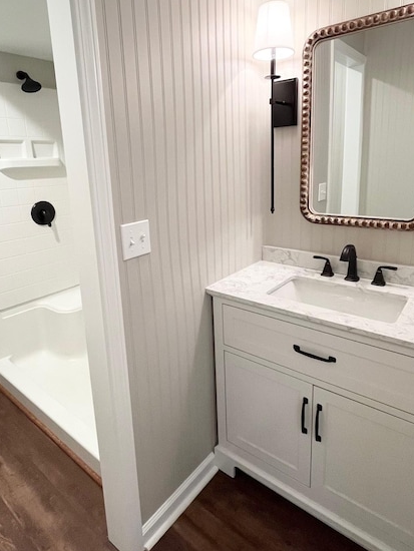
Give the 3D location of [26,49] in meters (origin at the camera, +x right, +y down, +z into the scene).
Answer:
(-1.18, -1.48, 2.11)

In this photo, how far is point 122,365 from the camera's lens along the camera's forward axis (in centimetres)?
120

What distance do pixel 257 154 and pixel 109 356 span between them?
1173 millimetres

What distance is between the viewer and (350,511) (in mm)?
1389

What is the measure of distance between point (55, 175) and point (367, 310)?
89.3 inches

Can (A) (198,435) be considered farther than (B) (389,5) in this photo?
Yes

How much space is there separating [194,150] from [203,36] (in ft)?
1.43

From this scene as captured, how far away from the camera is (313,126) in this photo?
1.55 meters

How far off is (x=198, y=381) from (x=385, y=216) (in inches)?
42.2

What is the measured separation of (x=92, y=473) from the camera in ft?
5.87

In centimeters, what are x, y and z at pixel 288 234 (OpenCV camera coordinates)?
(41, -22, 178)

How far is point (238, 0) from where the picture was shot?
137 centimetres

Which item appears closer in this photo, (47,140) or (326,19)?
(326,19)

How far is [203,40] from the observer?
1.25 m

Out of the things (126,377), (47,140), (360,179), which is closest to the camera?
(126,377)

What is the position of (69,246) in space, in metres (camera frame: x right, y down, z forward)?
(-1.09, -0.24, 2.75)

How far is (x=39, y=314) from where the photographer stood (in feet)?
8.63

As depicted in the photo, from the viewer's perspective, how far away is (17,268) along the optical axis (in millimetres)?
2480

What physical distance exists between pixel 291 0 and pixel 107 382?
175cm

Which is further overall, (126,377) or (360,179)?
(360,179)

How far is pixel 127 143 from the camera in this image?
41.7 inches

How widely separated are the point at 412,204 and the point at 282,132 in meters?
0.66

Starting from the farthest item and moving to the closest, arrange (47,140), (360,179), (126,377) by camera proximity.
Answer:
(47,140)
(360,179)
(126,377)
